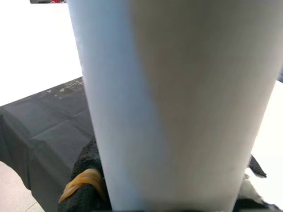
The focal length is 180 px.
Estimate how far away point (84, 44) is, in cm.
4.6
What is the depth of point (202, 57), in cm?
3.9
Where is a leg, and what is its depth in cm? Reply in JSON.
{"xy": [177, 97], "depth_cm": 4.3}
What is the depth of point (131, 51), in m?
0.04
